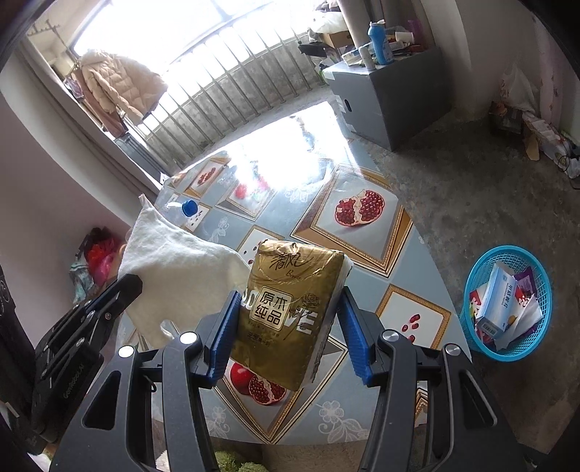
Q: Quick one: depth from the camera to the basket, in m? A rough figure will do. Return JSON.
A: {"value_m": 0.34}
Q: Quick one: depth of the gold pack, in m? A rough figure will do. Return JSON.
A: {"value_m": 0.10}
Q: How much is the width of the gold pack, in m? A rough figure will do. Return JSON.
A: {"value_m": 0.05}
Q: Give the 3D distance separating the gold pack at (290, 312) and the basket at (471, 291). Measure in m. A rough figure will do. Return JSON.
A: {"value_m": 0.46}
